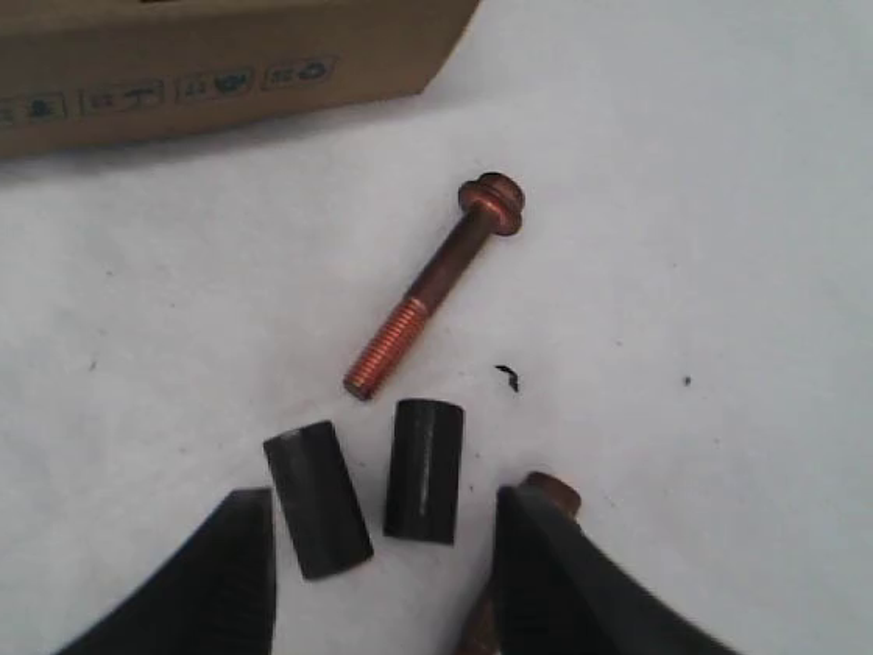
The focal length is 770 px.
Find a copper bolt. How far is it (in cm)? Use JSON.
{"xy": [438, 289], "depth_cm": 20.5}
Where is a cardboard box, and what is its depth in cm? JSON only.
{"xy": [158, 69], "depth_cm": 17.3}
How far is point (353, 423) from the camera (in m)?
0.201
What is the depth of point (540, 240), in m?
0.232
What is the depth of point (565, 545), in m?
0.096
